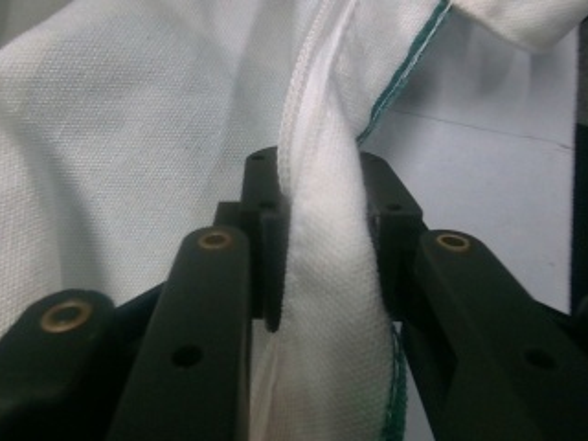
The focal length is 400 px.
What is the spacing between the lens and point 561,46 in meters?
0.147

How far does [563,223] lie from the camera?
0.128 m

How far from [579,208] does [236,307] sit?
23.4cm

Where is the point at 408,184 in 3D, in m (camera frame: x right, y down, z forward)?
(0.037, -0.011, 0.128)

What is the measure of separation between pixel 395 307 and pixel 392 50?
8.1cm

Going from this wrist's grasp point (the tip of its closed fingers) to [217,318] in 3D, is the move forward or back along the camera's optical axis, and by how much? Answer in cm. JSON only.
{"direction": "back", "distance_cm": 4.9}

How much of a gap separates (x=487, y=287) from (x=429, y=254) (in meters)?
0.011

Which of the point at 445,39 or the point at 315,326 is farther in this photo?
the point at 445,39

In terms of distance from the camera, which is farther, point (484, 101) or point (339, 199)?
point (484, 101)

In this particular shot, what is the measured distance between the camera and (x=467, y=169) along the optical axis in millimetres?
129

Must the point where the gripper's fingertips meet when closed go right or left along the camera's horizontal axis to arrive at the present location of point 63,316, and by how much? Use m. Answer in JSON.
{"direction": "left", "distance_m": 0.037}

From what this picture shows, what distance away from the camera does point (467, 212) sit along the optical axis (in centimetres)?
12.6

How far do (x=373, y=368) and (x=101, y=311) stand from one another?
0.052 m

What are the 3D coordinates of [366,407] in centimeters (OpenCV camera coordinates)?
(1.4, 3.7, 8.0)

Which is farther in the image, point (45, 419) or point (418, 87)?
point (418, 87)

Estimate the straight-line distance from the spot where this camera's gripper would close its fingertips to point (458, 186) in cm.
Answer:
5.4

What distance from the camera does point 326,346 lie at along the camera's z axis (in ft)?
0.270

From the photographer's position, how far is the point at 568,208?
13.0 centimetres

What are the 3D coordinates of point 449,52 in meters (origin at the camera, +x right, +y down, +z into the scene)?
(0.056, -0.060, 0.144)

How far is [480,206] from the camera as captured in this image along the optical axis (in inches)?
4.97

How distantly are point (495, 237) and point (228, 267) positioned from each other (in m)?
0.091

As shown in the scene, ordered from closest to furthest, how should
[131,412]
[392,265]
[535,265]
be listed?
[131,412] < [392,265] < [535,265]

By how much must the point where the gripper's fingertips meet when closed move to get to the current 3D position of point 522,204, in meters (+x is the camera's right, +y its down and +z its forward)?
(0.070, 0.000, 0.020)

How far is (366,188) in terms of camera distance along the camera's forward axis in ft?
0.308

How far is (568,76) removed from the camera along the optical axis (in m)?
0.144

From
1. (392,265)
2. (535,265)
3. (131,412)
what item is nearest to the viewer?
(131,412)
